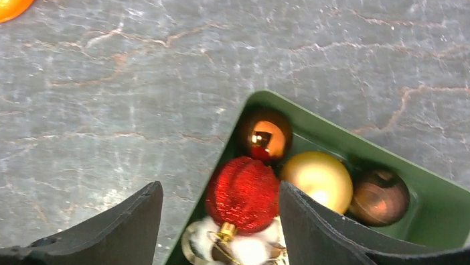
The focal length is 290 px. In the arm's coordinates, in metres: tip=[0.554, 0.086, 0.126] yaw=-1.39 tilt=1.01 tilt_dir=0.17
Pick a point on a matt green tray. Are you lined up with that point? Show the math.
Matt green tray: pixel (436, 224)
Going straight down, the gripper lands at: (219, 188)
Offset right in the picture ≈ 0.173 m
Offset up in the picture ≈ -0.029 m
Picture right, in the arm's axes = (cos(yaw), sin(yaw)) = (cos(-1.39), sin(-1.39)) = (0.180, -0.984)
Picture up, in the arm's axes = (-sin(yaw), cos(yaw)) = (0.984, 0.180)
Move = offset right · picture right + offset up · picture up = 0.173 · (0.180, -0.984) + (-0.029) · (0.984, 0.180) = (0.003, -0.175) m
Goal = tip + move = (0.554, 0.086) + (0.003, -0.175) = (0.557, -0.089) m
Distance to move = √(0.003² + (-0.175)²) = 0.175 m
Lined up (within 0.02 m)? 0.175 ≥ 0.02, so no
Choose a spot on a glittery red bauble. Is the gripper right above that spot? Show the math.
Glittery red bauble: pixel (242, 190)
Going straight down, the gripper lands at: (219, 188)
Offset right in the picture ≈ 0.015 m
Offset up in the picture ≈ -0.001 m
Picture right, in the arm's axes = (cos(yaw), sin(yaw)) = (cos(-1.39), sin(-1.39)) = (0.180, -0.984)
Picture up, in the arm's axes = (-sin(yaw), cos(yaw)) = (0.984, 0.180)
Move = offset right · picture right + offset up · picture up = 0.015 · (0.180, -0.984) + (-0.001) · (0.984, 0.180) = (0.002, -0.015) m
Goal = tip + move = (0.554, 0.086) + (0.002, -0.015) = (0.556, 0.071) m
Distance to move = √(0.002² + (-0.015)²) = 0.015 m
Lined up (within 0.02 m)? 0.015 < 0.02, so yes
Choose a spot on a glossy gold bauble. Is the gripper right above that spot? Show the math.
Glossy gold bauble: pixel (313, 170)
Going straight down, the gripper lands at: (219, 188)
Offset right in the picture ≈ 0.068 m
Offset up in the picture ≈ 0.013 m
Picture right, in the arm's axes = (cos(yaw), sin(yaw)) = (cos(-1.39), sin(-1.39)) = (0.180, -0.984)
Picture up, in the arm's axes = (-sin(yaw), cos(yaw)) = (0.984, 0.180)
Move = offset right · picture right + offset up · picture up = 0.068 · (0.180, -0.984) + 0.013 · (0.984, 0.180) = (0.025, -0.065) m
Goal = tip + move = (0.554, 0.086) + (0.025, -0.065) = (0.579, 0.021) m
Distance to move = √(0.025² + (-0.065)²) = 0.070 m
Lined up (within 0.02 m)? 0.070 ≥ 0.02, so no
